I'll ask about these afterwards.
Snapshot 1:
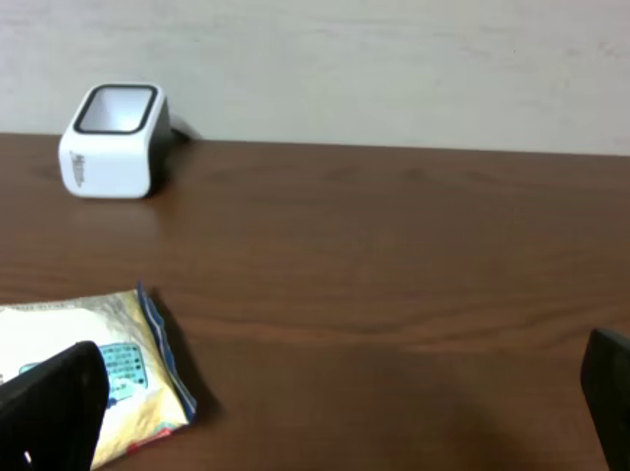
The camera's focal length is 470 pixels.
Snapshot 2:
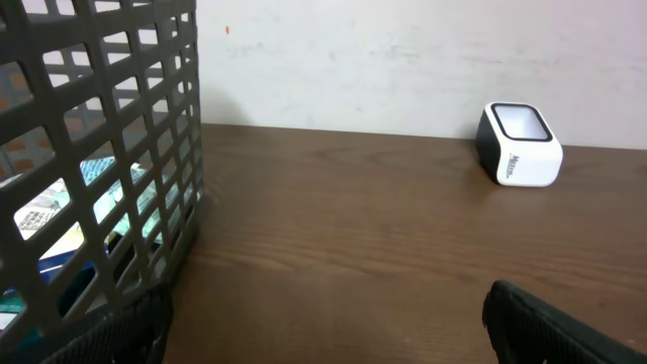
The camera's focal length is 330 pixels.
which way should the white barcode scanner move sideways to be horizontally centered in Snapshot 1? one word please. Right.
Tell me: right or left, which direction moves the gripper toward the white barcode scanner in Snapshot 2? Right.
